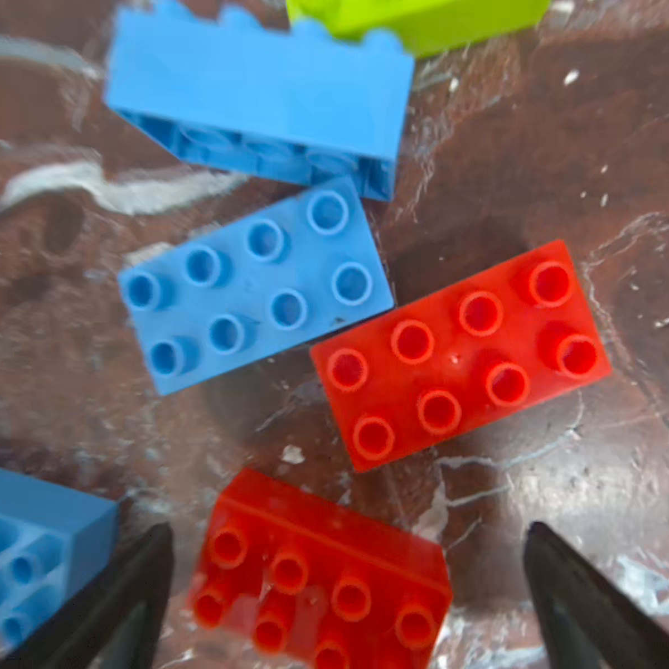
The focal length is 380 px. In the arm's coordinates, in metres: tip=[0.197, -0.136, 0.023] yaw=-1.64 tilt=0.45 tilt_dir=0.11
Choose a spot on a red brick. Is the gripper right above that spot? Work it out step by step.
Red brick: pixel (323, 578)
Where the gripper would land: (345, 545)
Error right in the image ≈ -0.005 m
Error up in the image ≈ -0.008 m
Image right, in the arm's axes = (cos(yaw), sin(yaw)) = (cos(-1.64), sin(-1.64)) = (-0.069, -0.998)
Image up, in the arm's axes = (-sin(yaw), cos(yaw)) = (0.998, -0.069)
Move = error right × image right + error up × image up = -0.005 × (-0.069, -0.998) + (-0.008) × (0.998, -0.069) = (-0.008, 0.006) m
Target = tip + move = (0.197, -0.136) + (-0.008, 0.006) = (0.189, -0.130) m
Distance to move = √((-0.008)² + 0.006²) = 0.010 m
Lined up (within 0.02 m)? 0.010 < 0.02, so yes
